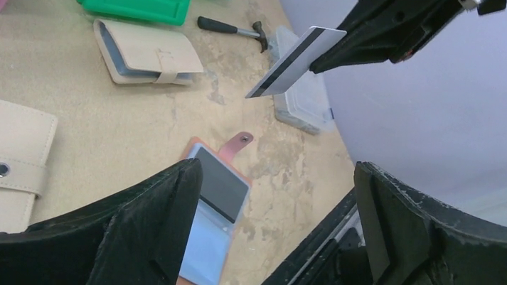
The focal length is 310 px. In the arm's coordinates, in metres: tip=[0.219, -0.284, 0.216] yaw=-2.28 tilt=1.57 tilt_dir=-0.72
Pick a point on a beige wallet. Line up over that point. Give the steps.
Beige wallet: at (21, 128)
Spot straight below the gripper: (90, 254)
Gap right in the picture ≈ -0.089 m
Gap up in the picture ≈ 0.059 m
Picture right, in the arm's axes = (cos(yaw), sin(yaw)) = (cos(-2.28), sin(-2.28)) = (-0.651, -0.759)
Picture up, in the arm's axes = (-sin(yaw), cos(yaw)) = (0.759, -0.651)
Move = gap right × picture right + gap up × picture up = -0.089 × (-0.651, -0.759) + 0.059 × (0.759, -0.651) = (0.103, 0.029) m
Target = tip + move = (0.219, -0.284) + (0.103, 0.029) = (0.322, -0.255) m
Distance to move = √(0.103² + 0.029²) = 0.107 m
Already lined up (within 0.02 m)? 0.107 ≥ 0.02, so no
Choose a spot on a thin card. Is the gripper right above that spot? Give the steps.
Thin card: at (321, 38)
Spot straight below the gripper: (90, 254)
Gap right in the picture ≈ 0.027 m
Gap up in the picture ≈ 0.122 m
Picture right, in the arm's axes = (cos(yaw), sin(yaw)) = (cos(-2.28), sin(-2.28)) = (-0.651, -0.759)
Picture up, in the arm's axes = (-sin(yaw), cos(yaw)) = (0.759, -0.651)
Move = gap right × picture right + gap up × picture up = 0.027 × (-0.651, -0.759) + 0.122 × (0.759, -0.651) = (0.075, -0.100) m
Target = tip + move = (0.219, -0.284) + (0.075, -0.100) = (0.294, -0.384) m
Distance to move = √(0.075² + (-0.100)²) = 0.125 m
Lined up (within 0.02 m)? 0.125 ≥ 0.02, so no
